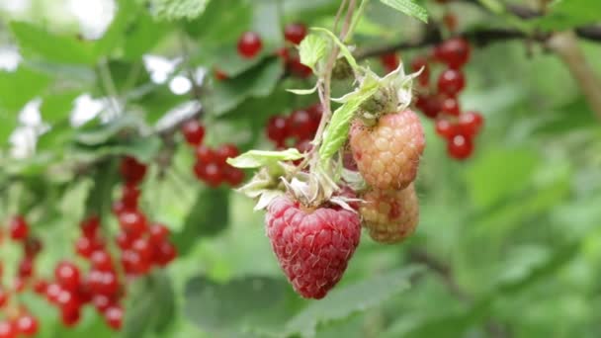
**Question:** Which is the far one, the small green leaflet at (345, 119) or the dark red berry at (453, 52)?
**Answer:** dark red berry

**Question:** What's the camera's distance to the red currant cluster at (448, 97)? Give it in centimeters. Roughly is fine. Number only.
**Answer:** 34

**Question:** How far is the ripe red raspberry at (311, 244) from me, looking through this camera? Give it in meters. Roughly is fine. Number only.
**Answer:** 0.24

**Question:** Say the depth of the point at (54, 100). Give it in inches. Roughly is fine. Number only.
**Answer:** 15

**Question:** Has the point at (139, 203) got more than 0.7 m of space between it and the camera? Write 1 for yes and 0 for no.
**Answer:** 0

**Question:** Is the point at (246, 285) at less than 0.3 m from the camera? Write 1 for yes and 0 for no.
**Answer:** 0

